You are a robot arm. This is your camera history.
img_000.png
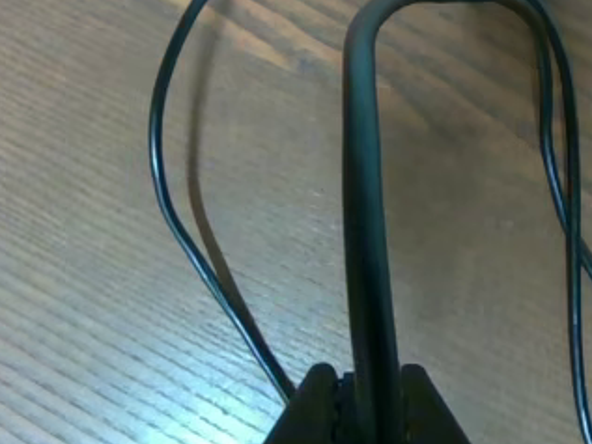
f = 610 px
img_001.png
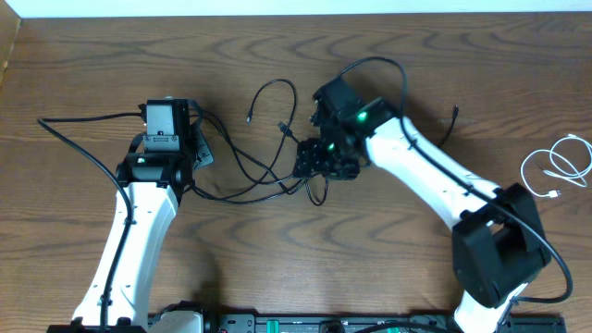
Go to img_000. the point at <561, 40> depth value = 236 millimetres
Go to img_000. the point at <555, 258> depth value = 232 millimetres
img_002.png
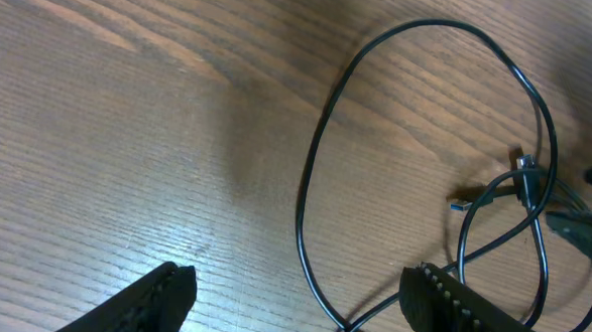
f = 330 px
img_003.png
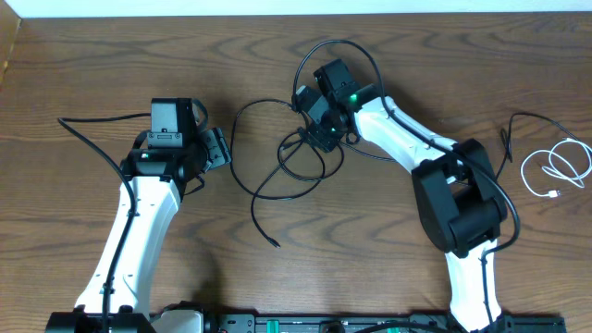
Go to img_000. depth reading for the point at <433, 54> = 241 millimetres
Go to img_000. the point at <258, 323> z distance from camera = 242 millimetres
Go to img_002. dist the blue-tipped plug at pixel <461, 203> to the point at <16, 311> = 301 millimetres
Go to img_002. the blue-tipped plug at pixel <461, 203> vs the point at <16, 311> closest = the point at <16, 311>
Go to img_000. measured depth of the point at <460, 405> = 233 millimetres
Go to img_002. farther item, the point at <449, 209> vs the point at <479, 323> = the point at <449, 209>
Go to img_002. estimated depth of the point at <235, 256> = 216 millimetres
